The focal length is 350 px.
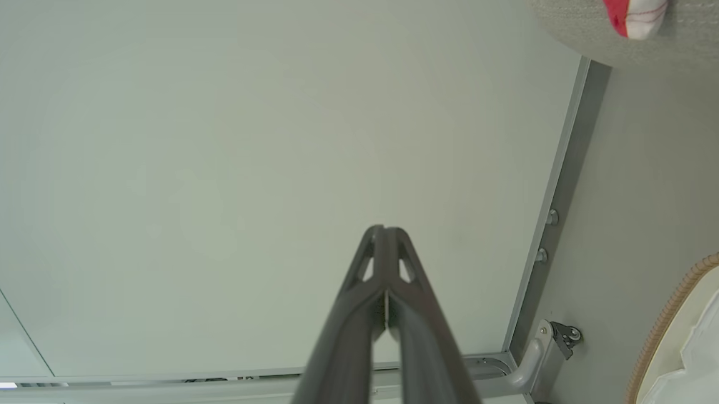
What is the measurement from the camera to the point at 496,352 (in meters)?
0.908

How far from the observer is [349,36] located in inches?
22.09

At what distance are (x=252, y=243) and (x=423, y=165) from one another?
1.226 feet

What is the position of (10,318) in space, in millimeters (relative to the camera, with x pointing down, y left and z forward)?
(253, 755, 746)

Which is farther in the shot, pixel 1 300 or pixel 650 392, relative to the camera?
pixel 1 300

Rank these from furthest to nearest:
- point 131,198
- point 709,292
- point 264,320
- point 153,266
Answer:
point 264,320 → point 153,266 → point 131,198 → point 709,292

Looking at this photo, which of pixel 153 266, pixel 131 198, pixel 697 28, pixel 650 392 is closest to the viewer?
pixel 697 28

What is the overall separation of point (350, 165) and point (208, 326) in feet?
1.651

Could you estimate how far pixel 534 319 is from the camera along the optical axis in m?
0.878

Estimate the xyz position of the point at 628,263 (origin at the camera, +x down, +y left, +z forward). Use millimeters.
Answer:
(106, -466, 577)

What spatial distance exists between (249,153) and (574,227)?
0.672 meters

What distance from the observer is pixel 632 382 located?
39.1 cm

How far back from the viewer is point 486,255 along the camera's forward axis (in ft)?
2.510

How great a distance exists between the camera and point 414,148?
64.9 centimetres

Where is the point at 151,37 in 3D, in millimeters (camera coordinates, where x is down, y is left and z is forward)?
(-252, 319, 542)

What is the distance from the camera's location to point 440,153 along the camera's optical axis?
0.656 m

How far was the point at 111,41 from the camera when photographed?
0.539 metres

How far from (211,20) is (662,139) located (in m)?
0.712

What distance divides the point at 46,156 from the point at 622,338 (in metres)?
1.057

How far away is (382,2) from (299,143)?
0.870 feet

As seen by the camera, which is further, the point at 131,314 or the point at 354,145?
the point at 131,314

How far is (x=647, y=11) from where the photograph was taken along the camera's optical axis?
16.7cm

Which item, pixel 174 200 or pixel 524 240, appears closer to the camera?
pixel 174 200
